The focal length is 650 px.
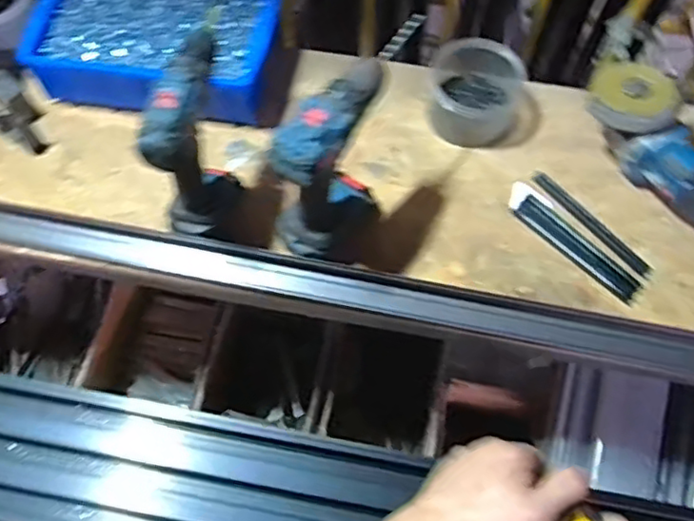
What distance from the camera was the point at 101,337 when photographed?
1169 mm

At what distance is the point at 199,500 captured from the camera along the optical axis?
65.9 centimetres

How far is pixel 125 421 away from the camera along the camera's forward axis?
0.688m

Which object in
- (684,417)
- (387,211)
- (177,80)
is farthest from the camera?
(684,417)

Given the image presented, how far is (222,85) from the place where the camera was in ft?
2.593

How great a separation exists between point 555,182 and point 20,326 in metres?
1.116

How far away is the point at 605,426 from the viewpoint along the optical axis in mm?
1074

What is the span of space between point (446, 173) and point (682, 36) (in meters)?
1.379

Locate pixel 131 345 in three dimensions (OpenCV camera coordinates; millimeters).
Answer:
(-441, 174, 1328)

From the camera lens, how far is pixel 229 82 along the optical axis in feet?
2.591

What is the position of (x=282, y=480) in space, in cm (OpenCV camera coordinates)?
(-6.6, 22.6, 66.4)

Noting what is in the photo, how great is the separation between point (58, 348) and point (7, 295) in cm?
15.9

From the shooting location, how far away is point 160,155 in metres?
0.605

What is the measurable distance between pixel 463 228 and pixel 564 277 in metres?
0.132

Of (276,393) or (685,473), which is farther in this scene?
(276,393)

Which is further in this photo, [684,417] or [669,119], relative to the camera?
[684,417]

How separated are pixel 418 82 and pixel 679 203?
0.359 meters

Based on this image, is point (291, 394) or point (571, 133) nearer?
point (571, 133)

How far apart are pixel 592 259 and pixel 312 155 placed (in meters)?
0.390

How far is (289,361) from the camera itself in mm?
1348

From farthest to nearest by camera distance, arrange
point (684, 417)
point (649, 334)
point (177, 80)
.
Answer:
1. point (684, 417)
2. point (649, 334)
3. point (177, 80)

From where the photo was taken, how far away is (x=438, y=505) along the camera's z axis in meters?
0.463

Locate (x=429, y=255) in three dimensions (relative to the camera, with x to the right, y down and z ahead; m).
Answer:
(0.099, -0.006, 0.778)
